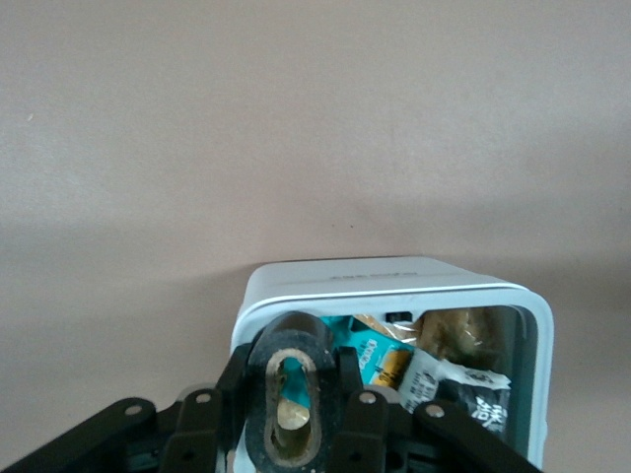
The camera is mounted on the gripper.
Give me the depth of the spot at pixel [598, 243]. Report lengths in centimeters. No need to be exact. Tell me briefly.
The spot at pixel [598, 243] lies at roughly 31 cm from the camera.
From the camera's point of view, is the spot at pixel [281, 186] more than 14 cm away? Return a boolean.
True
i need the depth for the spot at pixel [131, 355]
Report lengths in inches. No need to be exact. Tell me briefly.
From where the picture was taken, the spot at pixel [131, 355] is about 11 in away.
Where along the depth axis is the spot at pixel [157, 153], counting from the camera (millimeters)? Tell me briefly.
From the viewpoint of this photo, the spot at pixel [157, 153] is 256 mm away.
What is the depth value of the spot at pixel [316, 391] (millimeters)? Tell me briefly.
The z-distance from the camera to the spot at pixel [316, 391] is 138 mm.
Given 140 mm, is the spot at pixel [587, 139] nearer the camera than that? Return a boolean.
False
